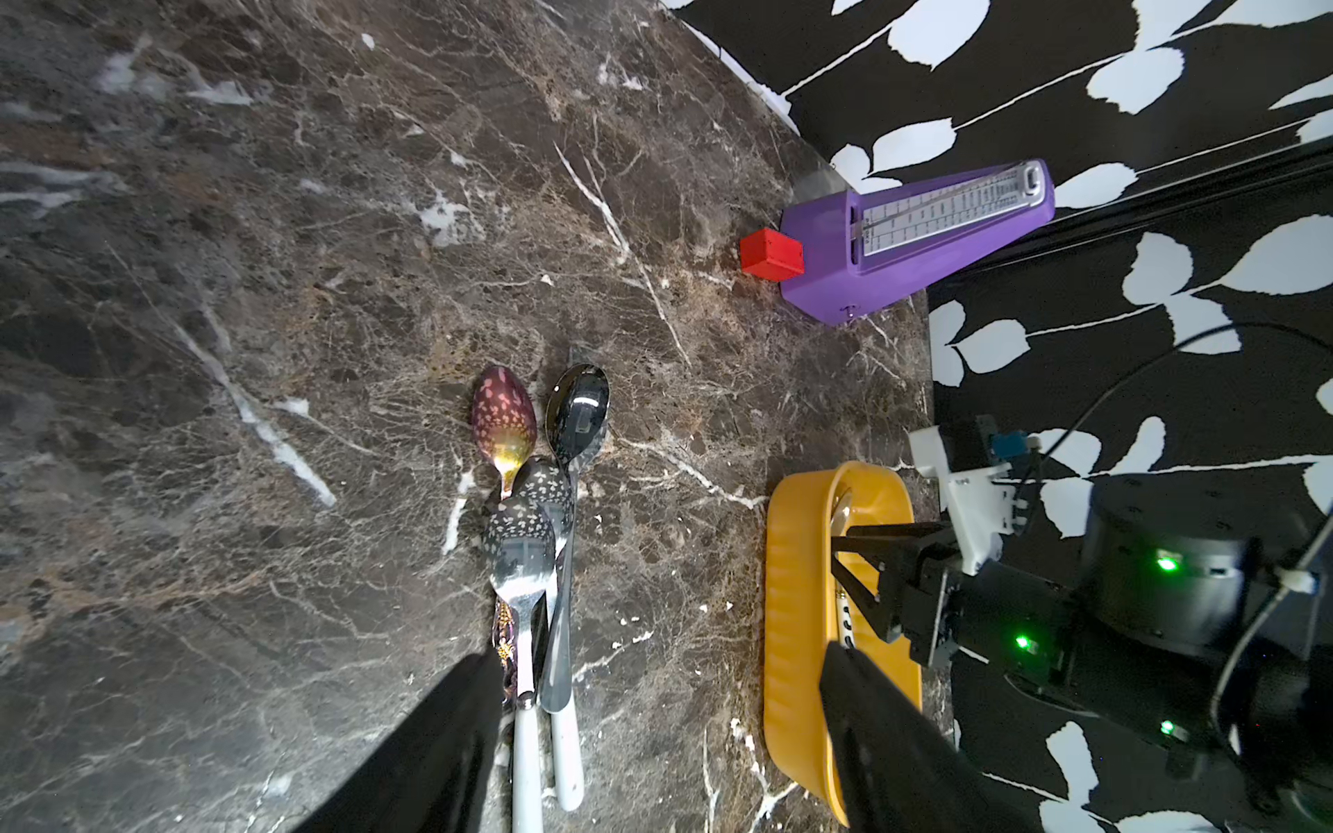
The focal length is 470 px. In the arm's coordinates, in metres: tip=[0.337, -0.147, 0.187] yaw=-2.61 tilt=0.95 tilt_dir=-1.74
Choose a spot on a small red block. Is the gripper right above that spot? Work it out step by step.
Small red block: pixel (770, 253)
Spot straight below the gripper: (410, 576)
Gap right in the image ≈ 0.253 m
Gap up in the image ≈ 0.229 m
Image right, in the arm's axes = (cos(yaw), sin(yaw)) = (cos(-2.61), sin(-2.61)) = (-0.862, -0.507)
Image up, in the arm's axes = (-sin(yaw), cos(yaw)) = (0.507, -0.862)
Move = gap right × image right + gap up × image up = 0.253 × (-0.862, -0.507) + 0.229 × (0.507, -0.862) = (-0.102, -0.326) m
New position = tip + move = (0.337, -0.147) + (-0.102, -0.326) = (0.235, -0.473) m
Length of the move = √((-0.102)² + (-0.326)²) = 0.342 m
Lined up (within 0.02 m)? 0.342 ≥ 0.02, so no
